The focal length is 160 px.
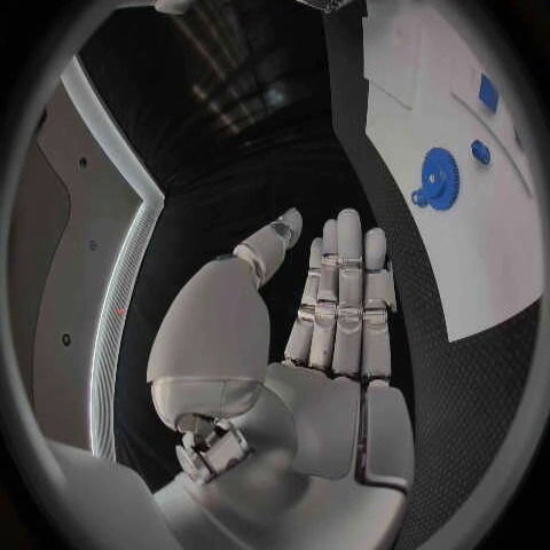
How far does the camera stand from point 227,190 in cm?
113.1

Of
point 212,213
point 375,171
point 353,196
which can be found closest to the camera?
point 375,171

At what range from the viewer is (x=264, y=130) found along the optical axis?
104.4cm

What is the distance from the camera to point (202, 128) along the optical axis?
3.228 ft

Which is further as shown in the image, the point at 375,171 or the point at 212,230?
the point at 212,230

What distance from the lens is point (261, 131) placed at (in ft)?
3.453

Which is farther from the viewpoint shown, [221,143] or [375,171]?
[221,143]

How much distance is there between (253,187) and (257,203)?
137 mm

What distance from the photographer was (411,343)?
0.766ft

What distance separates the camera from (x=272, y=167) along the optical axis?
3.433 feet

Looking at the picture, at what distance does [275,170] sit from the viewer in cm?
102.7

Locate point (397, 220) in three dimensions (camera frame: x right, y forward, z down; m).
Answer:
(0.230, 0.246, -0.086)

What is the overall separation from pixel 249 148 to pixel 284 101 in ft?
1.405

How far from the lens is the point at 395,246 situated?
0.265m

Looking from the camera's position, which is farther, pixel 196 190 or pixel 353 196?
pixel 196 190

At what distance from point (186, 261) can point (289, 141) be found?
1.080 m

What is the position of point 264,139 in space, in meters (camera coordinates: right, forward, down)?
(-0.111, 1.093, -0.891)

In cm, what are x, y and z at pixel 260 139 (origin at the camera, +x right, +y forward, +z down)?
(-14.0, 110.2, -89.9)

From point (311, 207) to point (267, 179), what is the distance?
0.390 metres

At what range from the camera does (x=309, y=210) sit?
0.850 m

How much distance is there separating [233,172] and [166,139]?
707mm

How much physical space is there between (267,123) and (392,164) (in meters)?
1.139

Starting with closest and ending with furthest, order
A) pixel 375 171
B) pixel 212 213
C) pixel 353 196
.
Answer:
pixel 375 171
pixel 353 196
pixel 212 213
